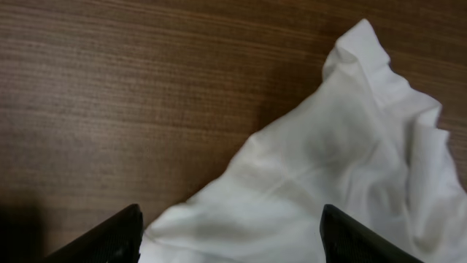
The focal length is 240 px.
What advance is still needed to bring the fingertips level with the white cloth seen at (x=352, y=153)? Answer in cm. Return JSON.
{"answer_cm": 7.2}
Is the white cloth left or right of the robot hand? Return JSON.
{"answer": "right"}
